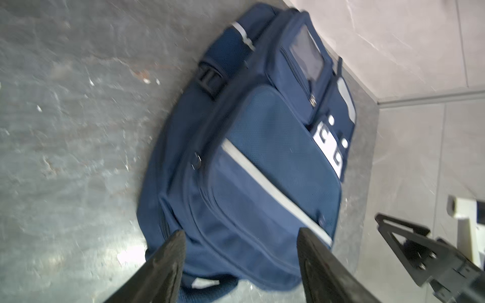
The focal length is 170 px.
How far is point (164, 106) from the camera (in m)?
0.24
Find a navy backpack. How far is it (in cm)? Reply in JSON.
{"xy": [245, 171], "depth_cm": 18.5}
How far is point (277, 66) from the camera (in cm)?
22.5
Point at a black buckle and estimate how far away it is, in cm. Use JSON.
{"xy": [209, 79], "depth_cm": 22.3}
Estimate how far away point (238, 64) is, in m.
0.24
